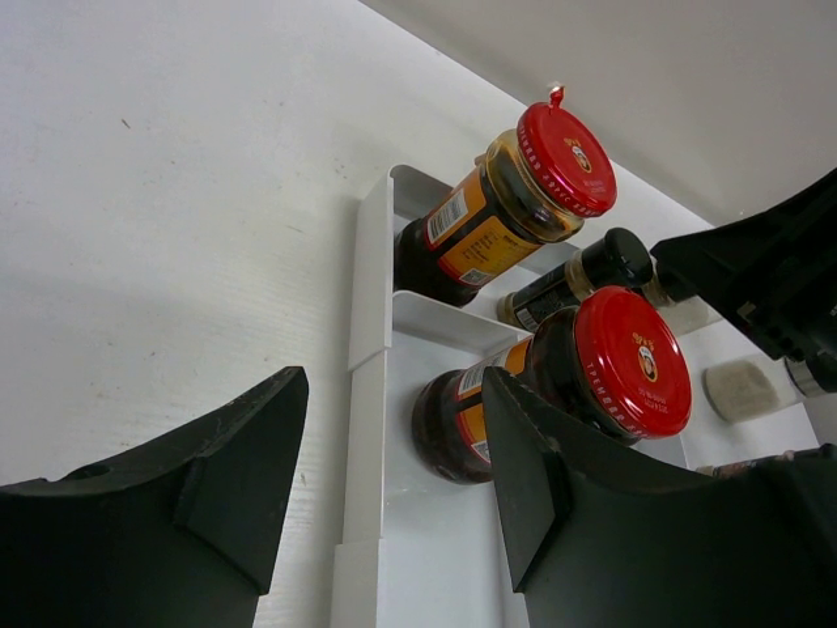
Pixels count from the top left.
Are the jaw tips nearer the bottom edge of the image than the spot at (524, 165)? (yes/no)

yes

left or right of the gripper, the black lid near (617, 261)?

right

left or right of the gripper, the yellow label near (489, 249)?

right

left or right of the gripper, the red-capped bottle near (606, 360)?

right

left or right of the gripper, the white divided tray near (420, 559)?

right

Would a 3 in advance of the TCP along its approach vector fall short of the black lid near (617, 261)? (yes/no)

yes

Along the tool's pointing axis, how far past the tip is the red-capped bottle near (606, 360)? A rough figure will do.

around 3 cm

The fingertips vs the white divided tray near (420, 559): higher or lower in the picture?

higher

